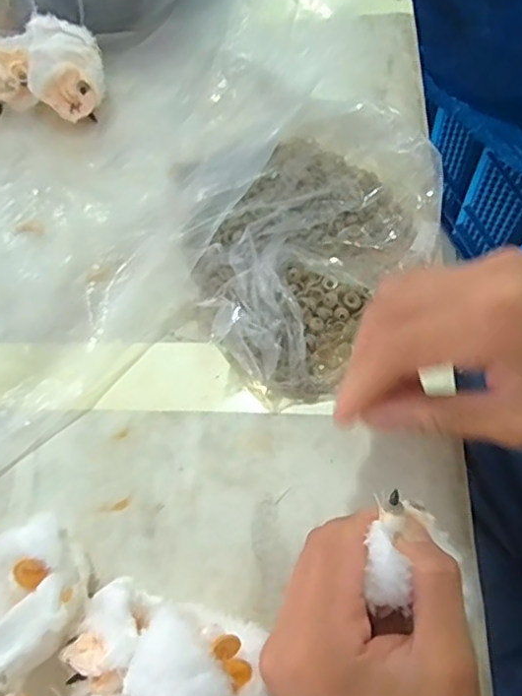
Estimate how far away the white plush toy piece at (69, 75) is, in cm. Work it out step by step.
Edge pixels: (65, 20), (66, 120)
True size ≈ 7.0 cm
Size in pixels = √((66 − 65)² + (120 − 20)²) = 100 px
Focal length ≈ 600 px
Depth = focal length × true size ÷ size in pixels = 600 × 7.0 ÷ 100 = 42.0 cm
